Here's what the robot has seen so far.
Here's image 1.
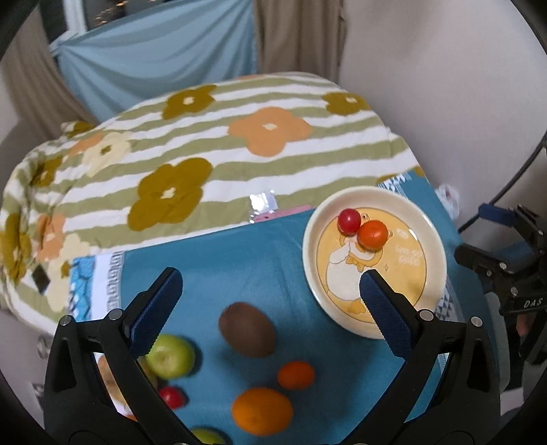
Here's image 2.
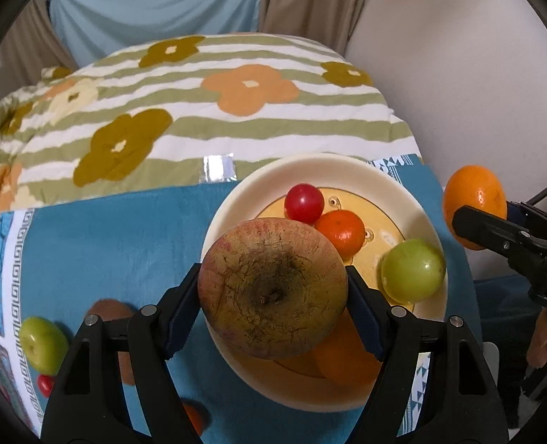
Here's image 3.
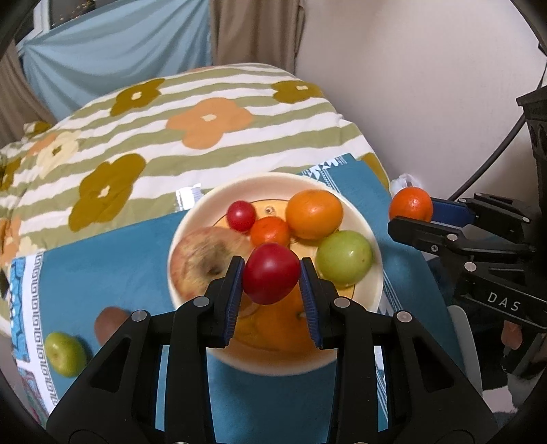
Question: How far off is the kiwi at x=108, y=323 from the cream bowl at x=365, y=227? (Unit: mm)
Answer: 270 millimeters

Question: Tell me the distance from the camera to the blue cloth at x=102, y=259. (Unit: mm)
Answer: 190 millimeters

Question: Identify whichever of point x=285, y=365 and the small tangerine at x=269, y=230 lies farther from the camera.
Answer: The small tangerine at x=269, y=230

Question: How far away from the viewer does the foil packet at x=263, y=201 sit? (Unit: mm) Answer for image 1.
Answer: 539 millimeters

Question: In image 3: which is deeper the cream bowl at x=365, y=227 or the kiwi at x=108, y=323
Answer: The cream bowl

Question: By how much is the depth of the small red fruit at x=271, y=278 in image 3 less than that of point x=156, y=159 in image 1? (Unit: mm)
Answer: 545 millimeters

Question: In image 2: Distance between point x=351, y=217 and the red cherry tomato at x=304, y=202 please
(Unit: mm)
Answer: 37 millimeters

